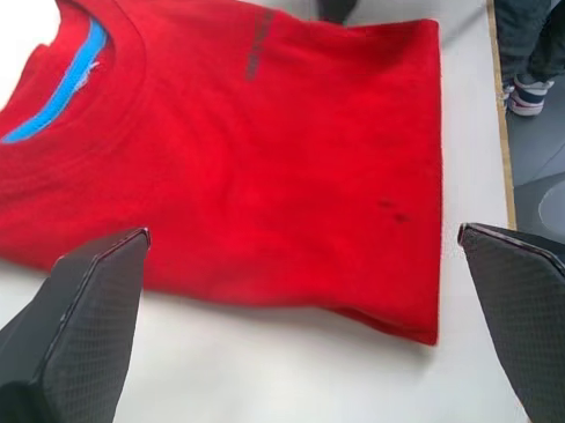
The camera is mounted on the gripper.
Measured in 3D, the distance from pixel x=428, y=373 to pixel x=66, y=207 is 15.2 centimetres.
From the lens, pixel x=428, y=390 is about 16.1 centimetres away.
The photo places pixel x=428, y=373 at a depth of 16.3 centimetres.
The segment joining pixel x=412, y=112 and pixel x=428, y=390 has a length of 12.7 centimetres.
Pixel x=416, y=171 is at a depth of 20.3 centimetres.
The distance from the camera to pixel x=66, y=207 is 18.0 centimetres.
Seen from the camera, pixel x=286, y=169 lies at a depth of 20.3 centimetres.
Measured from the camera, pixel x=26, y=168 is 18.3 centimetres away.
